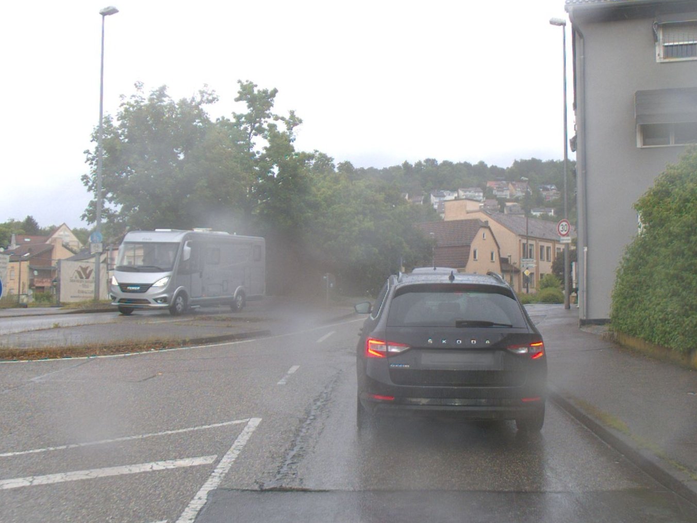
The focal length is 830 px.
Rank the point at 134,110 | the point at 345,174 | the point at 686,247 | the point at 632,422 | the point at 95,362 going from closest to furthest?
the point at 632,422 < the point at 686,247 < the point at 95,362 < the point at 134,110 < the point at 345,174

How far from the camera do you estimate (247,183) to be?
3478 centimetres

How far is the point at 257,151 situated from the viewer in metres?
41.6

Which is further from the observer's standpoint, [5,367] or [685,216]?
[5,367]

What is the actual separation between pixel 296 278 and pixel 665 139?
26476mm

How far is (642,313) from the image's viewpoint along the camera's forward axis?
534 inches

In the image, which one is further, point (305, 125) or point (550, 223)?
point (305, 125)

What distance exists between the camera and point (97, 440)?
7332 millimetres

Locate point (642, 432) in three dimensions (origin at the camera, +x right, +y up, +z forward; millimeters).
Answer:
(2611, -1452, 7269)

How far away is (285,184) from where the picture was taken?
44196mm

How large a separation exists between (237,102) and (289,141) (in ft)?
10.7

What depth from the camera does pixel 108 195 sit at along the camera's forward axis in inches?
1249

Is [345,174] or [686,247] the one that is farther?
[345,174]

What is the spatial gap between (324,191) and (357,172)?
18.7 meters

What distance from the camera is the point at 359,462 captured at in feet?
21.6

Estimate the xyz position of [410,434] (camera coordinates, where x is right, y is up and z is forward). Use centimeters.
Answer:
(51, -137, 691)

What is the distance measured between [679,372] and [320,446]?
6.20 meters

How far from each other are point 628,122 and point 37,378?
1493 cm

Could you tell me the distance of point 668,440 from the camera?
681cm

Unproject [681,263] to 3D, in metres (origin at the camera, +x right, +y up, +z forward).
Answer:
(4.88, -0.02, 11.95)

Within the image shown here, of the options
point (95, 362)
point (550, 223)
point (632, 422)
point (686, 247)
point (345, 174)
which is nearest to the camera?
point (632, 422)

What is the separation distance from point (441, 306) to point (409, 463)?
1225 mm

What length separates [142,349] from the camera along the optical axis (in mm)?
14686
